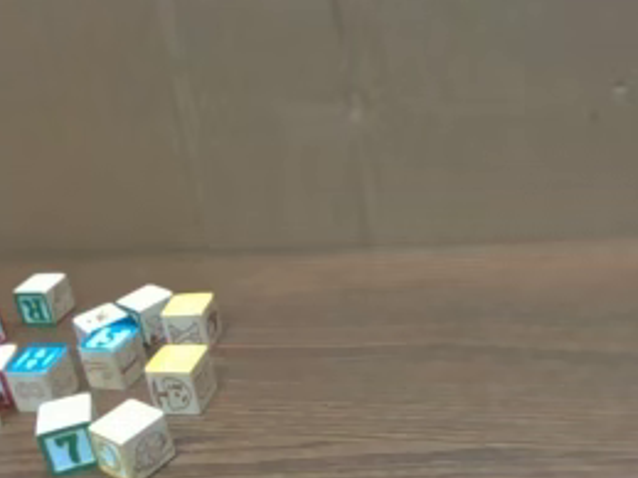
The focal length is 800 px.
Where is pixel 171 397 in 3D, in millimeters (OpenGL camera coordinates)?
(-86, -93, -464)

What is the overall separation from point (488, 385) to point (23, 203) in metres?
0.505

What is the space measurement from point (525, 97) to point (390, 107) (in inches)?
3.93

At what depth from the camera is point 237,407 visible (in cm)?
46.7

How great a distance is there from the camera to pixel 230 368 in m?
0.511

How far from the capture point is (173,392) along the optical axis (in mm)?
461

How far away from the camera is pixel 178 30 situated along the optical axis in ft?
2.088

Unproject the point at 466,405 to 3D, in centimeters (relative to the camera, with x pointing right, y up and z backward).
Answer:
(8.1, -9.1, -43.3)

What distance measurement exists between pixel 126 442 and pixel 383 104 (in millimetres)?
326

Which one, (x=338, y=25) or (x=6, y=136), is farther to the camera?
(x=6, y=136)

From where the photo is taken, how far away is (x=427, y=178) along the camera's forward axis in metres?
0.623

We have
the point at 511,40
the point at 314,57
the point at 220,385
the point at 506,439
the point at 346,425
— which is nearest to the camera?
the point at 506,439

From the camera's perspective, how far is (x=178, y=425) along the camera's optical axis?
46.0 centimetres

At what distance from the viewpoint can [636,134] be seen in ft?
1.850

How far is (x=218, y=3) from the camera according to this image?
0.617m

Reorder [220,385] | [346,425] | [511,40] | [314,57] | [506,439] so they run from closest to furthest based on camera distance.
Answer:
1. [506,439]
2. [346,425]
3. [220,385]
4. [511,40]
5. [314,57]

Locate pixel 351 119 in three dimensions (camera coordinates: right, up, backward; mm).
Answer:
(25, 92, -622)

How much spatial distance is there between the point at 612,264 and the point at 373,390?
0.692 feet

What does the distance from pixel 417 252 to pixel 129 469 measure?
12.07 inches

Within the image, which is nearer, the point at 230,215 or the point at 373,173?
the point at 373,173

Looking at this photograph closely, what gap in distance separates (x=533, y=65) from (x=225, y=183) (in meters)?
0.267

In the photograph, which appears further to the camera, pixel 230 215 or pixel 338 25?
pixel 230 215

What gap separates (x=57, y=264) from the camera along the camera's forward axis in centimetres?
73.6
